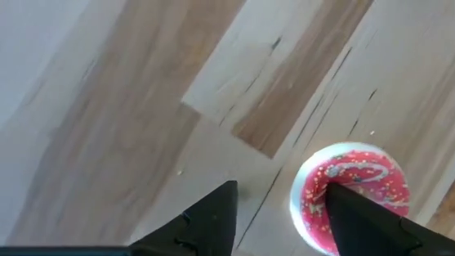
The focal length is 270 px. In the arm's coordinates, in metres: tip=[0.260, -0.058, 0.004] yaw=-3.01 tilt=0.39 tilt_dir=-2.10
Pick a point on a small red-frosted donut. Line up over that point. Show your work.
Small red-frosted donut: at (359, 184)
Going straight down, the gripper lands at: (287, 196)
Gap right in the image ≈ 0.025 m
Gap up in the image ≈ 0.006 m
Image right, in the arm's axes = (cos(yaw), sin(yaw)) = (cos(-3.01), sin(-3.01)) = (-0.991, -0.131)
Image up, in the arm's axes = (-sin(yaw), cos(yaw)) = (0.131, -0.991)
Move = gap right × image right + gap up × image up = 0.025 × (-0.991, -0.131) + 0.006 × (0.131, -0.991) = (-0.024, -0.009) m
Target = tip + move = (0.260, -0.058) + (-0.024, -0.009) = (0.236, -0.067) m
Length of the move = √((-0.024)² + (-0.009)²) = 0.026 m
Lined up to begin with (within 0.02 m)? 0.026 ≥ 0.02, so no
